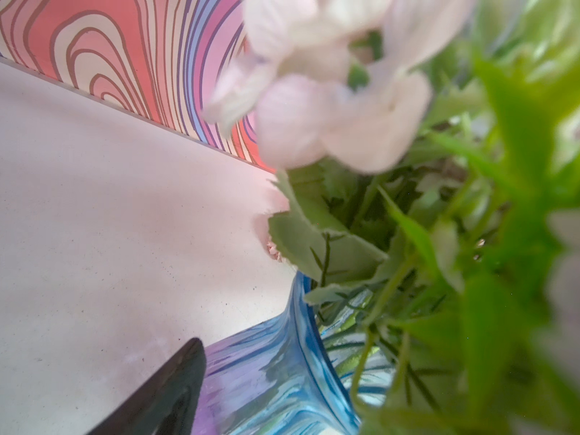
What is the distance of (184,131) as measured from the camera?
0.52 m

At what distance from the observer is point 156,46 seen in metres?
0.41

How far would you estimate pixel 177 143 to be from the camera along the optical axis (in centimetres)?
46.8

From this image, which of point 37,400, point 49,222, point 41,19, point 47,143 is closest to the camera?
point 37,400

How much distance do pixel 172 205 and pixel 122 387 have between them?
217 mm

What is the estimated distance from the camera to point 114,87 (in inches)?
16.93

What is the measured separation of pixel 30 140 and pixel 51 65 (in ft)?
0.53

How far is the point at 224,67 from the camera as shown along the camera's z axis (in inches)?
18.18

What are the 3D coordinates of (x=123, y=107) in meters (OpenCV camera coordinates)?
(-0.294, -0.184, 0.455)

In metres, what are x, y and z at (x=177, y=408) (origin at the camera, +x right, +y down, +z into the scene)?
(-0.034, 0.054, 0.077)

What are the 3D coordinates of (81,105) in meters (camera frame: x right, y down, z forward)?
(-0.304, -0.154, 0.379)

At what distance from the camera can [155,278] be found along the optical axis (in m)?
0.30

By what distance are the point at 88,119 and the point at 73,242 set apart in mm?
200

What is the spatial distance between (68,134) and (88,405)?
302 millimetres

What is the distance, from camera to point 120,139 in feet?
1.27

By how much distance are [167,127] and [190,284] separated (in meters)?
0.33

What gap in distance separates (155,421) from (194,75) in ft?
1.66

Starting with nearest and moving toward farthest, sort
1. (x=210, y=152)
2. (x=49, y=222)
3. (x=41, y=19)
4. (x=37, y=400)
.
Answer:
(x=37, y=400) → (x=49, y=222) → (x=41, y=19) → (x=210, y=152)

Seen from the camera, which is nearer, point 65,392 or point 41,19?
point 65,392

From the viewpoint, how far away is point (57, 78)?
15.69 inches

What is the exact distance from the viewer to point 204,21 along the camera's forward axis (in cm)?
40.5

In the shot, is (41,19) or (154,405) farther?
(41,19)

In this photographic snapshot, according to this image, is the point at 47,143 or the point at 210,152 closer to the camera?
the point at 47,143
